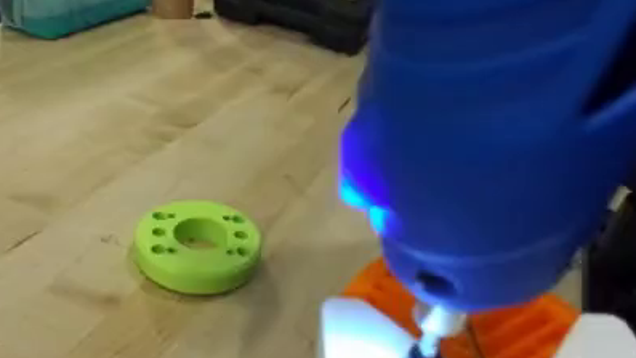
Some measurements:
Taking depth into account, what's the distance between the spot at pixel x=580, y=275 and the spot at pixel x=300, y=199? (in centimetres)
24.7

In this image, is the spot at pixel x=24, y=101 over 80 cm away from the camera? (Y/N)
N

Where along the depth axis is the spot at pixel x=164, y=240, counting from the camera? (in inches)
15.7

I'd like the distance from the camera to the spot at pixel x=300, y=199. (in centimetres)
51.5

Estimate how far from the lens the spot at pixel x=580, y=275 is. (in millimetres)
499

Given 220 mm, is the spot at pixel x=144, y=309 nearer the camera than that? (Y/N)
N

